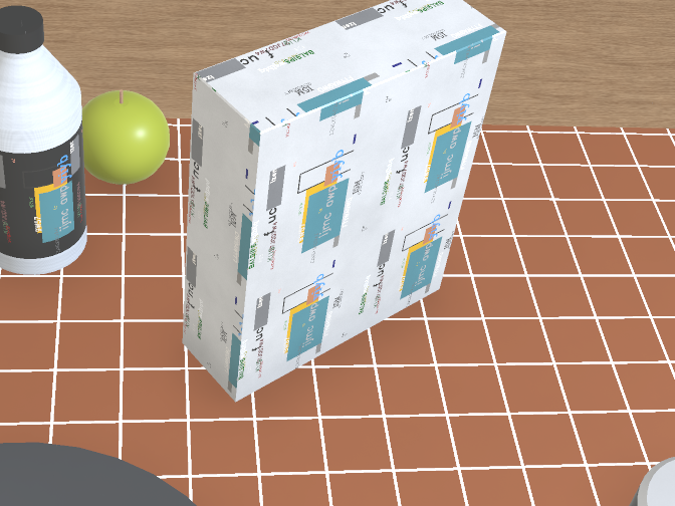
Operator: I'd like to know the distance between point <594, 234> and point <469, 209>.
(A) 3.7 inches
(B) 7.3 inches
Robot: (A)
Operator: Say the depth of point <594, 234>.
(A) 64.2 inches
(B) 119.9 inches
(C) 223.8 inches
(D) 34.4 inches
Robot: (D)
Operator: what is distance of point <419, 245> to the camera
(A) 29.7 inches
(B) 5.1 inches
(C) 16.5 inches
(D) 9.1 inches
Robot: (A)
